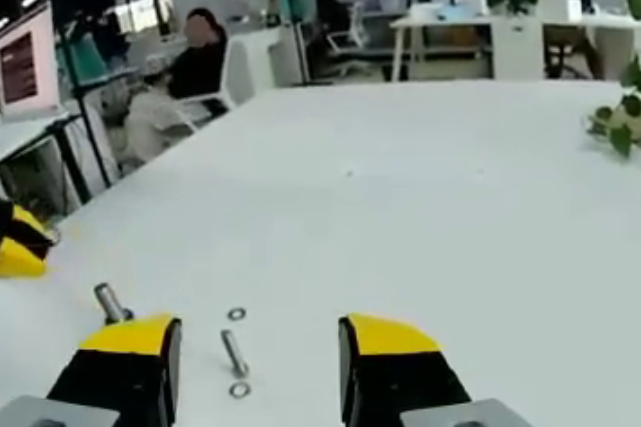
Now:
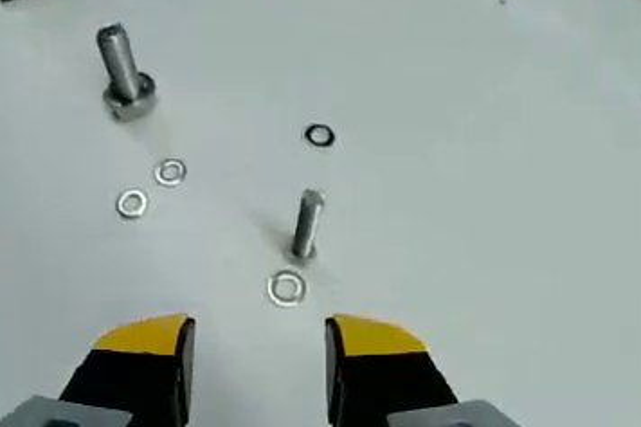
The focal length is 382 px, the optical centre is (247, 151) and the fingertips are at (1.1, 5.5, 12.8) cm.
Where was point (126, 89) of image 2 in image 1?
[117, 318]
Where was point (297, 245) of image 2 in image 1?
[237, 366]
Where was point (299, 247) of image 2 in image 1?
[238, 367]
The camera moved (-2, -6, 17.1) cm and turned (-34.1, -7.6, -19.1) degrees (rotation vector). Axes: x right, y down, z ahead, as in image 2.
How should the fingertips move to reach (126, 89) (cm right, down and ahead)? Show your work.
Same point in image 1: (117, 318)
Lens distortion: too large to triangulate
Estimated depth: about 23.6 cm
Right of the camera: about -7.8 cm
Down from the camera: about -4.0 cm
From the fingertips = (right, down, depth) - fingertips = (-7.8, -4.0, 23.6) - (1.1, 5.5, 12.8) = (-8.9, -9.5, 10.8) cm
Between the fingers? no
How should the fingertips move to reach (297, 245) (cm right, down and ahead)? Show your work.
Same point in image 1: (237, 366)
Lens distortion: too large to triangulate
Estimated depth: about 17.8 cm
Right of the camera = (x - centre x) * depth / focal length = (297 - 247) * 17.8 / 382 = 2.3 cm
Down from the camera = (y - centre y) * depth / focal length = (245 - 151) * 17.8 / 382 = 4.4 cm
From the fingertips = (right, down, depth) - fingertips = (2.3, 4.4, 17.8) - (1.1, 5.5, 12.8) = (1.2, -1.1, 5.0) cm
Between the fingers? no
